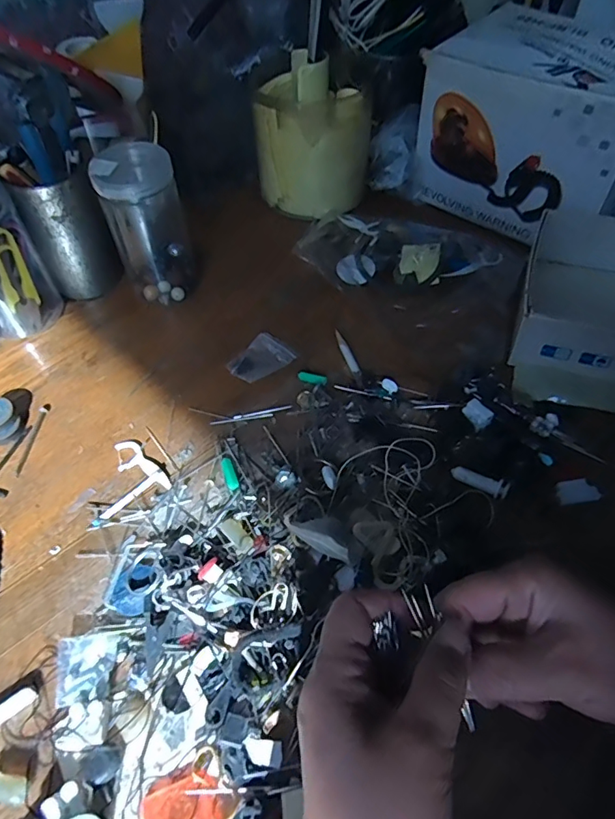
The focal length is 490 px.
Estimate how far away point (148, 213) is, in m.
0.41
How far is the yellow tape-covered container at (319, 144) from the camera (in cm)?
52.2
